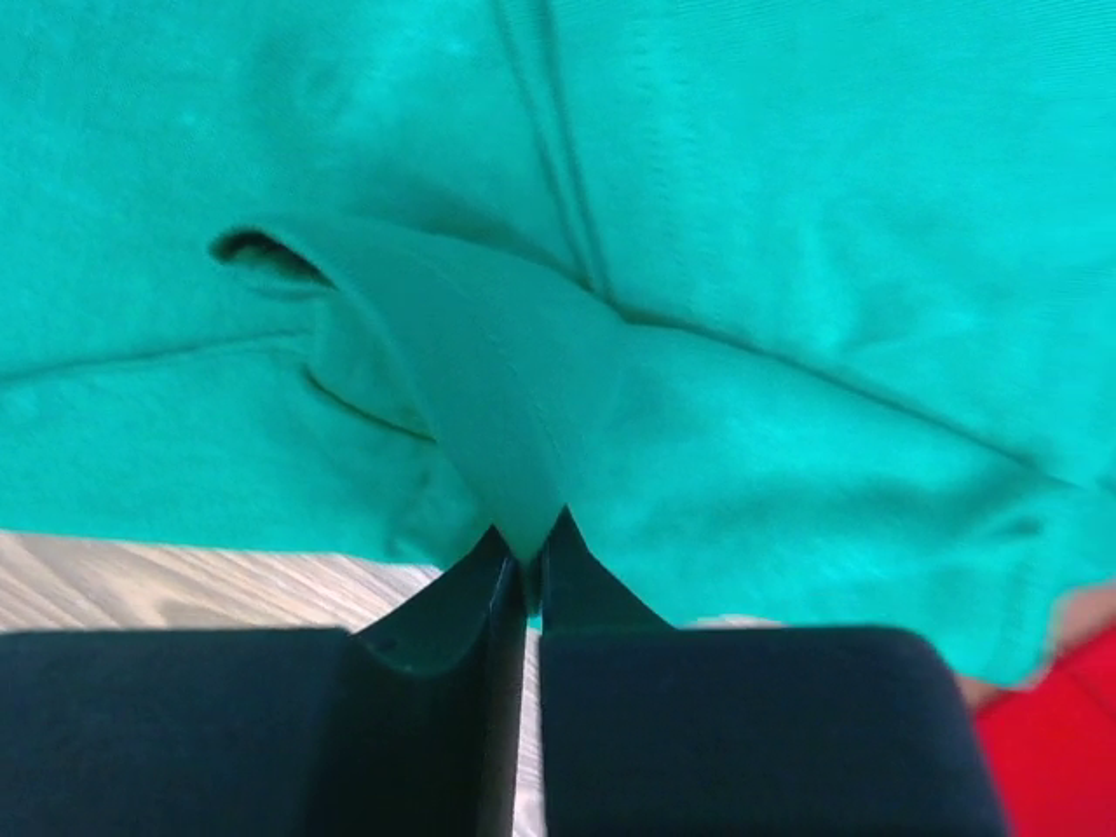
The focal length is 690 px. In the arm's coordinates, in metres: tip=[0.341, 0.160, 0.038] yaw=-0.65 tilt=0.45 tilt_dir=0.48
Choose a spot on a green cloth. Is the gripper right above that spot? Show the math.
Green cloth: at (741, 279)
Where the gripper would land: (527, 488)
Error right in the picture ≈ 0.047 m
Error up in the picture ≈ 0.046 m
Picture right, in the arm's axes = (cos(yaw), sin(yaw)) = (cos(-0.65), sin(-0.65)) = (0.796, -0.605)
Picture up, in the arm's axes = (-sin(yaw), cos(yaw)) = (0.605, 0.796)
Move = error right * picture right + error up * picture up = 0.047 * (0.796, -0.605) + 0.046 * (0.605, 0.796) = (0.065, 0.008) m
Goal = tip + move = (0.341, 0.160) + (0.065, 0.008) = (0.406, 0.168) m
Distance to move = sqrt(0.065^2 + 0.008^2) = 0.065 m
Lined up (within 0.02 m)? 0.065 >= 0.02, so no
